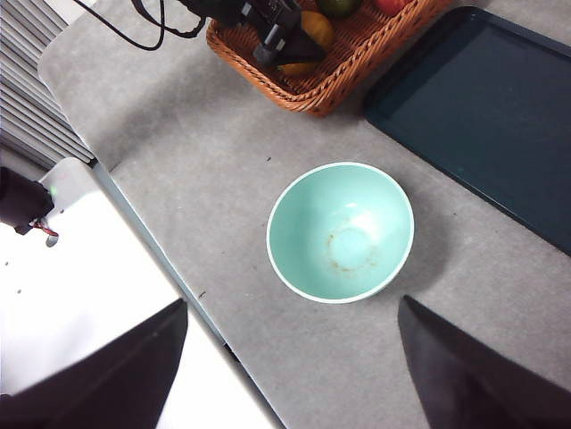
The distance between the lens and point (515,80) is 0.38 m.
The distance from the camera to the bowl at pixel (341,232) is 0.38 m.
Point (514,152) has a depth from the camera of 0.35 m.
